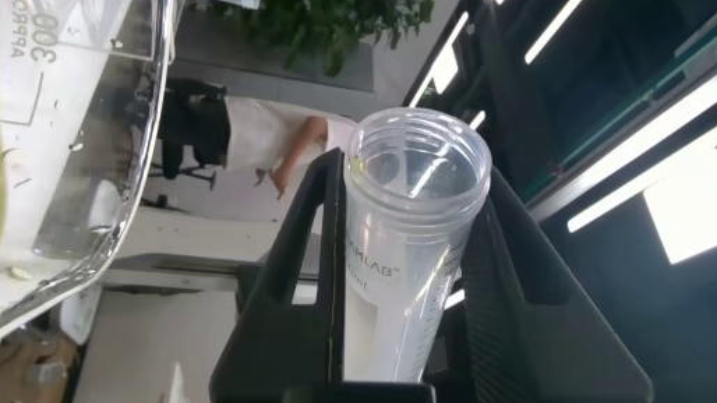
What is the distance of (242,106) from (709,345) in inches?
128.29

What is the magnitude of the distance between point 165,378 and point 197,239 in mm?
1417

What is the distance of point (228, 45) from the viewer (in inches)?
124.85

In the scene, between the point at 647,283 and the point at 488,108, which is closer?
the point at 647,283

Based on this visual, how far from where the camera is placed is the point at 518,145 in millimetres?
4328

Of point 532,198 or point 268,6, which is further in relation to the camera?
point 532,198

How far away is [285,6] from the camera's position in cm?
269.7

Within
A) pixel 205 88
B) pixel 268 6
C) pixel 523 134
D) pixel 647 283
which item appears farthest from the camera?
pixel 523 134

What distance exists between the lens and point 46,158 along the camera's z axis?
0.30 meters

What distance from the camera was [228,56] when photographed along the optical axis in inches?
123.39

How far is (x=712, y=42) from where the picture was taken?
2473 mm

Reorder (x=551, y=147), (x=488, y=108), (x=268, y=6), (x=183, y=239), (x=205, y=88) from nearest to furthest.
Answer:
1. (x=183, y=239)
2. (x=205, y=88)
3. (x=268, y=6)
4. (x=551, y=147)
5. (x=488, y=108)

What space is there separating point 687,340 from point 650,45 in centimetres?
216.8

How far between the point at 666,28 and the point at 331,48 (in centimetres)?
249.4

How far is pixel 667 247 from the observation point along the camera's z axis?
2.91 metres

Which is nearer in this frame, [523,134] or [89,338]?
[89,338]

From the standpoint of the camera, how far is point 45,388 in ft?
7.54

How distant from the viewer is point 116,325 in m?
2.86

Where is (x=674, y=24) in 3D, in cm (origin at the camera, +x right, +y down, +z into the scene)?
(230.2, -129.0, 319.4)

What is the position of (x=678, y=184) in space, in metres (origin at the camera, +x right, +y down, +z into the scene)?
(2.055, -0.108, 2.851)

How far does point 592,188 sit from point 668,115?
3.205 ft

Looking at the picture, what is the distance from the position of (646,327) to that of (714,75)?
6.188 feet

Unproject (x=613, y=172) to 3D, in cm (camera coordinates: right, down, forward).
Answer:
(192.1, -22.2, 336.6)
